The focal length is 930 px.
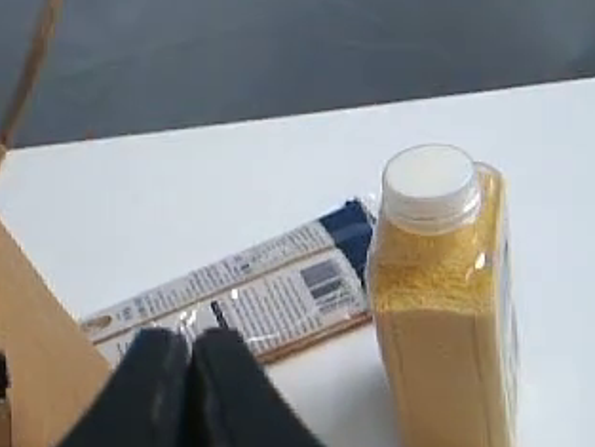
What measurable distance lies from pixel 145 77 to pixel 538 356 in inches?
28.16

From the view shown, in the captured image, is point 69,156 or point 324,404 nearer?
point 324,404

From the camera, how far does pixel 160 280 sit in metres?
0.618

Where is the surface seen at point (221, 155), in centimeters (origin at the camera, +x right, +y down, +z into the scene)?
(-5.8, -5.2, 71.2)

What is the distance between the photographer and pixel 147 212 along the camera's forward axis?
67.4cm

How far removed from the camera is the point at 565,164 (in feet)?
2.082

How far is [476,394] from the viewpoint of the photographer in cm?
43.9

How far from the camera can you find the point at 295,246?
58.3 centimetres

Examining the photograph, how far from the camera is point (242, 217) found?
65.1 centimetres

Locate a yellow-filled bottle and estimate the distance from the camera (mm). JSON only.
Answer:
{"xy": [443, 307], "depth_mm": 405}

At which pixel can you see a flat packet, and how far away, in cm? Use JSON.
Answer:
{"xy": [234, 288], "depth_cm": 56.7}

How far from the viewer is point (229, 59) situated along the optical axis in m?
1.095

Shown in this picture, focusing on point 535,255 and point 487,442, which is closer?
point 487,442

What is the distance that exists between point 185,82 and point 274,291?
2.017 feet

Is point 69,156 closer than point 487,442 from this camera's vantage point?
No

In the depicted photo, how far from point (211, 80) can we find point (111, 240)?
0.498m

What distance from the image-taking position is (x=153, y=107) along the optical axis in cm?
115.2

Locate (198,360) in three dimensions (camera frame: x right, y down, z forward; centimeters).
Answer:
(-1.1, 1.5, 10.6)

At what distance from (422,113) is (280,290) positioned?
214mm
